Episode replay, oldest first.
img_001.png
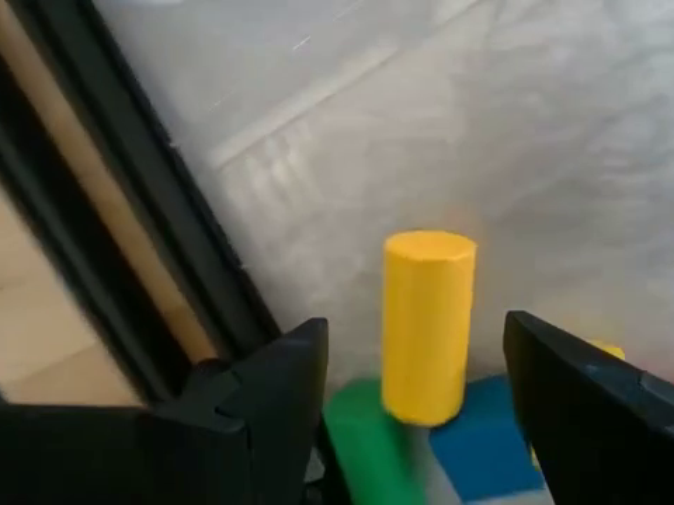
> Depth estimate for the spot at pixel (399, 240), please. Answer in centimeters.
~15.2 centimeters
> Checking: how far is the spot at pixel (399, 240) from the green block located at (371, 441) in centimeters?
~7.4 centimeters
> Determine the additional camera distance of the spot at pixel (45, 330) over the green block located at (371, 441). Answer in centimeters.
~7.0 centimeters
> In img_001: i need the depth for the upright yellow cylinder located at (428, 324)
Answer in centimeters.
~14.0 centimeters
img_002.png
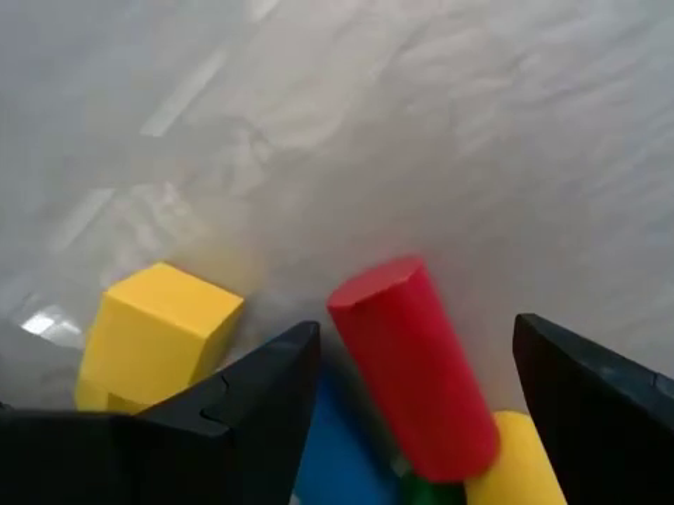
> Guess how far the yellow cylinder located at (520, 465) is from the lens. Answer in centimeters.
~13.0 centimeters
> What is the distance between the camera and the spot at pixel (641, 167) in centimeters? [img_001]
~13.3 centimeters
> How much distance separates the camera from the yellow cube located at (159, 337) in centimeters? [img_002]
~12.2 centimeters
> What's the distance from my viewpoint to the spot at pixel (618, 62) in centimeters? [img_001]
~12.6 centimeters
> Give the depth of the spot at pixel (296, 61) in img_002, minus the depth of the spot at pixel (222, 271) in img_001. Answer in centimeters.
-5.3 centimeters
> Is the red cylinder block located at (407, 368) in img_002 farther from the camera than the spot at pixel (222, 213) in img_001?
No
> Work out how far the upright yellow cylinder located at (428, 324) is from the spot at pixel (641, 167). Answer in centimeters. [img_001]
~8.0 centimeters
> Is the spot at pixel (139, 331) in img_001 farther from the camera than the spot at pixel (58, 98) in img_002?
Yes
